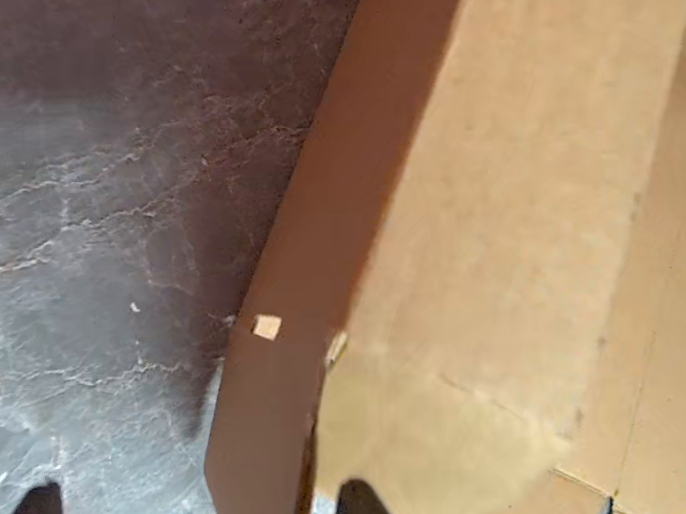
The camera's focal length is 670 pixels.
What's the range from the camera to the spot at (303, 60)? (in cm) about 25.7 centimetres
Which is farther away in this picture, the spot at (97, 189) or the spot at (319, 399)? the spot at (97, 189)
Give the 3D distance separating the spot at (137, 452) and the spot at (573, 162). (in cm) about 17.3 centimetres
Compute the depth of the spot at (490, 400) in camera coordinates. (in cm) about 11.3 centimetres
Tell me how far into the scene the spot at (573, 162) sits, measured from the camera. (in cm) about 11.9 centimetres
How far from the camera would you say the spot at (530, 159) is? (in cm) about 11.7 centimetres
